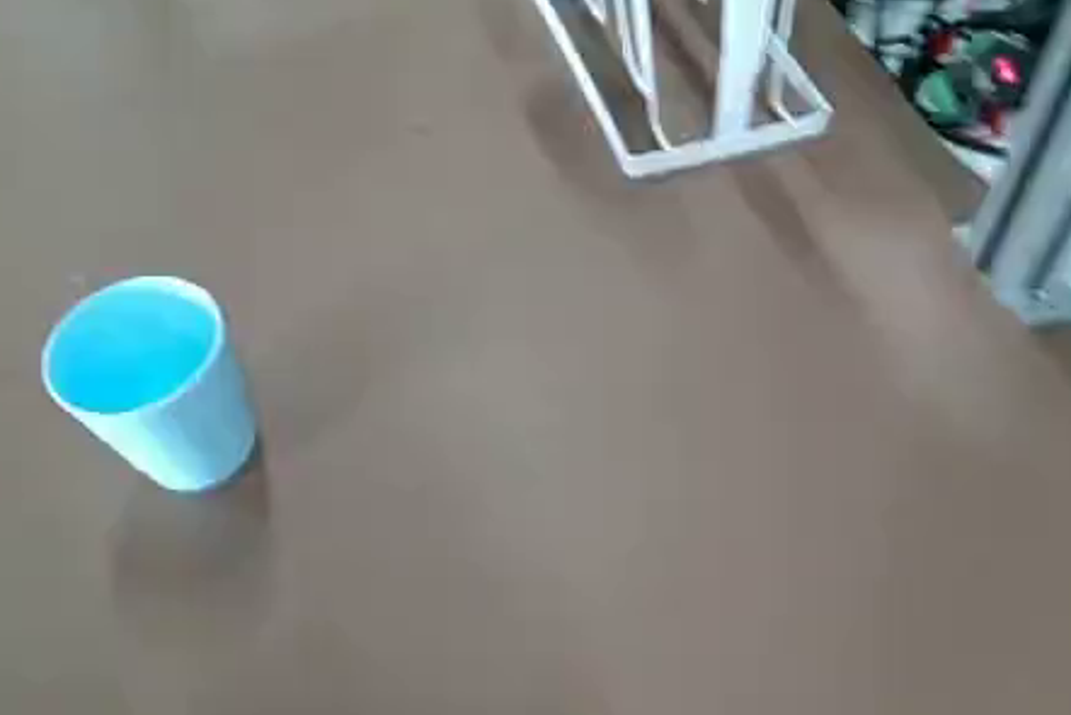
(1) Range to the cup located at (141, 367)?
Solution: Approximately 447 millimetres
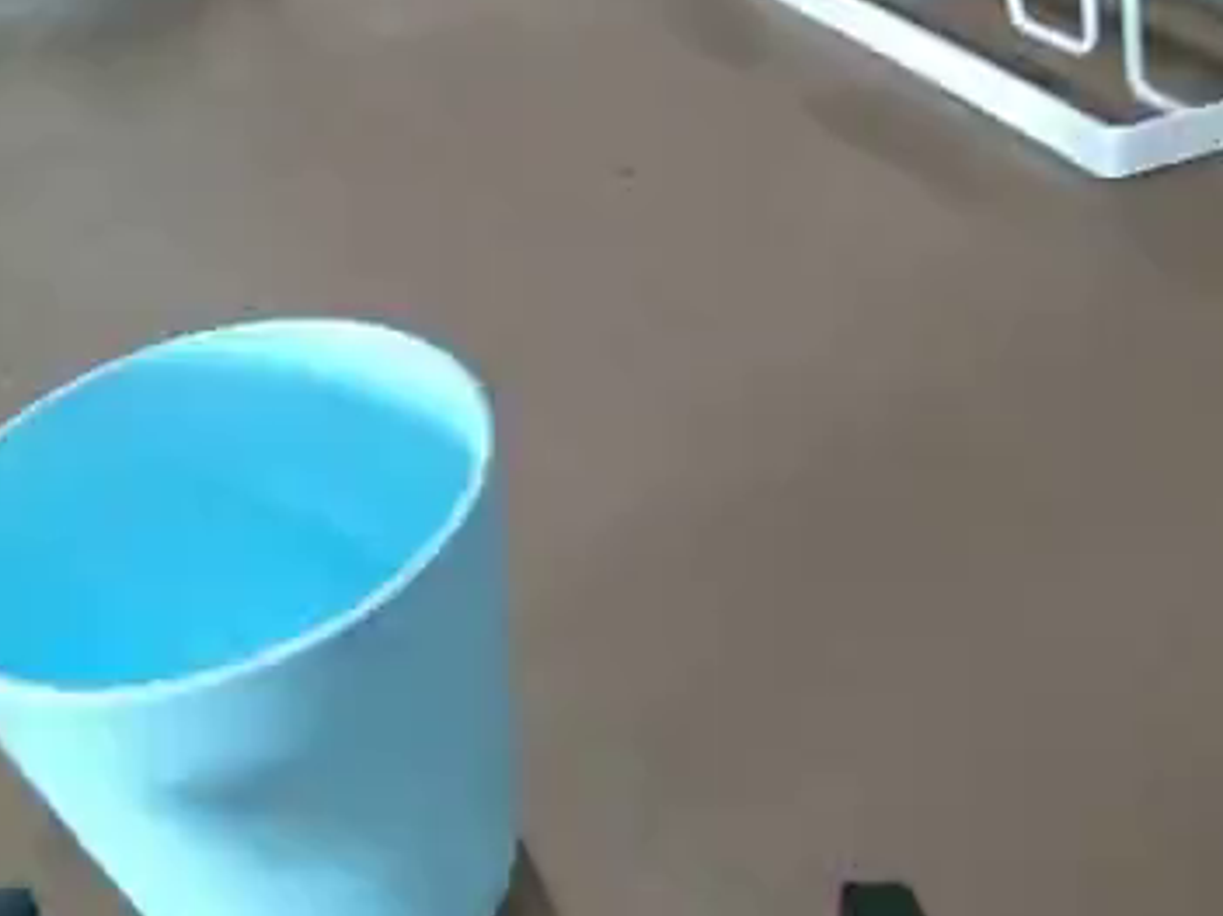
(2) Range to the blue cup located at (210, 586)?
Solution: Approximately 217 millimetres
